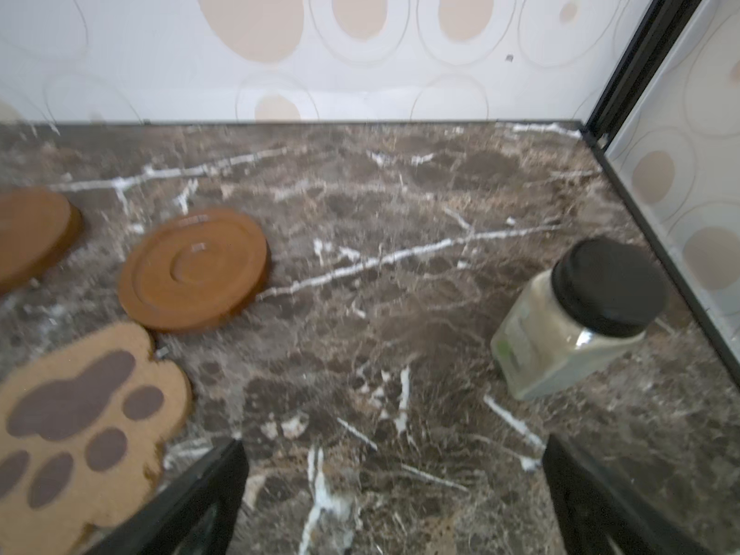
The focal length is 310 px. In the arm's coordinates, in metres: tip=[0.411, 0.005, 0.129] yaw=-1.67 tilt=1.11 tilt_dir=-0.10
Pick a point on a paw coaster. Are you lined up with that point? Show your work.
Paw coaster: at (67, 422)
Spot straight below the gripper: (392, 486)
Error right in the image ≈ -0.195 m
Error up in the image ≈ 0.031 m
Image right, in the arm's axes = (cos(yaw), sin(yaw)) = (cos(-1.67), sin(-1.67)) = (-0.099, -0.995)
Image up, in the arm's axes = (-sin(yaw), cos(yaw)) = (0.995, -0.099)
Move = error right × image right + error up × image up = -0.195 × (-0.099, -0.995) + 0.031 × (0.995, -0.099) = (0.050, 0.191) m
Target = tip + move = (0.411, 0.005) + (0.050, 0.191) = (0.461, 0.196) m
Distance to move = √(0.050² + 0.191²) = 0.197 m
Lined up (within 0.02 m)? 0.197 ≥ 0.02, so no
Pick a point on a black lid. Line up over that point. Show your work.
Black lid: at (577, 317)
Spot straight below the gripper: (392, 486)
Error right in the image ≈ 0.079 m
Error up in the image ≈ 0.049 m
Image right, in the arm's axes = (cos(yaw), sin(yaw)) = (cos(-1.67), sin(-1.67)) = (-0.099, -0.995)
Image up, in the arm's axes = (-sin(yaw), cos(yaw)) = (0.995, -0.099)
Move = error right × image right + error up × image up = 0.079 × (-0.099, -0.995) + 0.049 × (0.995, -0.099) = (0.041, -0.083) m
Target = tip + move = (0.411, 0.005) + (0.041, -0.083) = (0.452, -0.078) m
Distance to move = √(0.041² + (-0.083)²) = 0.093 m
Lined up already (within 0.02 m)? 0.093 ≥ 0.02, so no
